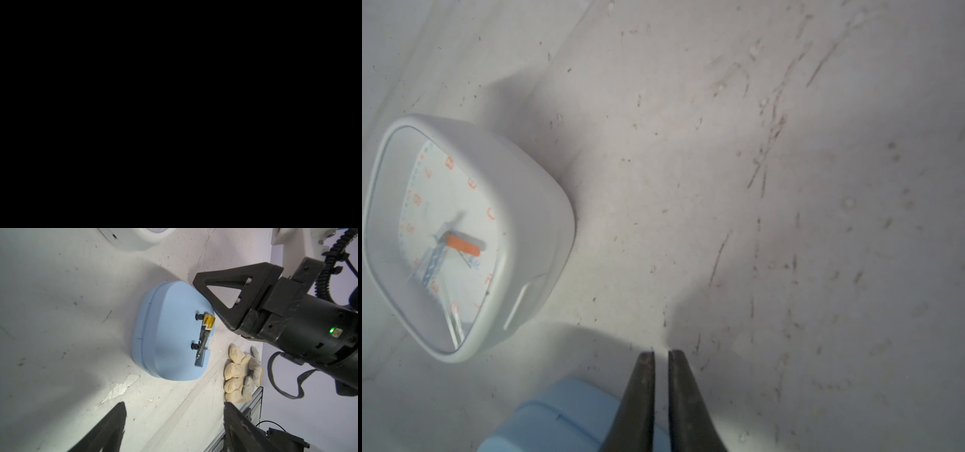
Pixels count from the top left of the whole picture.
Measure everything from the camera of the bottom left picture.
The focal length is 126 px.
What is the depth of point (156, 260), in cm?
13.7
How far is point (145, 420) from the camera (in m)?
0.146
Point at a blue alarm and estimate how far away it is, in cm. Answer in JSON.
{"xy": [170, 332], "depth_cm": 11.0}
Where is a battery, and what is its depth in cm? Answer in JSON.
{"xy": [204, 336], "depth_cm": 14.1}
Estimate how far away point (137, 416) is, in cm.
13.8
